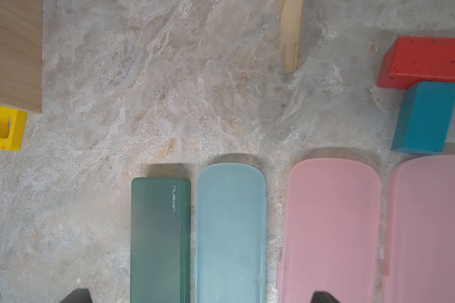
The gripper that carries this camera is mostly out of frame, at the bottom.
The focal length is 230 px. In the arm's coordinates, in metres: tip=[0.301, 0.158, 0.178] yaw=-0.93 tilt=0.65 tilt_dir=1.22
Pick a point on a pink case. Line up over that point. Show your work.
Pink case: pixel (333, 188)
Where the gripper would land: (259, 229)
Gap right in the image: about 0.069 m
Gap up in the image: about 0.039 m
Image right, in the arm's axes = (cos(yaw), sin(yaw)) = (cos(-0.93), sin(-0.93)) = (0.598, -0.802)
Image up, in the arm's axes = (-sin(yaw), cos(yaw)) = (0.802, 0.598)
Move = gap right * image right + gap up * image up = 0.069 * (0.598, -0.802) + 0.039 * (0.802, 0.598) = (0.073, -0.032) m
Goal = tip + move = (0.301, 0.158) + (0.073, -0.032) = (0.374, 0.126) m
Distance to move = sqrt(0.073^2 + (-0.032)^2) = 0.080 m
Already lined up (within 0.02 m)? 0.080 >= 0.02, so no
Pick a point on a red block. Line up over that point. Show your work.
Red block: pixel (420, 59)
Where the gripper would land: (259, 229)
Gap right in the image: about 0.127 m
Gap up in the image: about 0.135 m
Image right, in the arm's axes = (cos(yaw), sin(yaw)) = (cos(-0.93), sin(-0.93)) = (0.598, -0.802)
Image up, in the arm's axes = (-sin(yaw), cos(yaw)) = (0.802, 0.598)
Move = gap right * image right + gap up * image up = 0.127 * (0.598, -0.802) + 0.135 * (0.802, 0.598) = (0.184, -0.021) m
Goal = tip + move = (0.301, 0.158) + (0.184, -0.021) = (0.485, 0.137) m
Distance to move = sqrt(0.184^2 + (-0.021)^2) = 0.185 m
Already lined up (within 0.02 m)? 0.185 >= 0.02, so no
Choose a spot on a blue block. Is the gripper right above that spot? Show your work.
Blue block: pixel (429, 99)
Where the gripper would land: (259, 229)
Gap right in the image: about 0.133 m
Gap up in the image: about 0.106 m
Image right, in the arm's axes = (cos(yaw), sin(yaw)) = (cos(-0.93), sin(-0.93)) = (0.598, -0.802)
Image up, in the arm's axes = (-sin(yaw), cos(yaw)) = (0.802, 0.598)
Move = gap right * image right + gap up * image up = 0.133 * (0.598, -0.802) + 0.106 * (0.802, 0.598) = (0.165, -0.043) m
Goal = tip + move = (0.301, 0.158) + (0.165, -0.043) = (0.466, 0.115) m
Distance to move = sqrt(0.165^2 + (-0.043)^2) = 0.171 m
Lined up (within 0.02 m)? 0.171 >= 0.02, so no
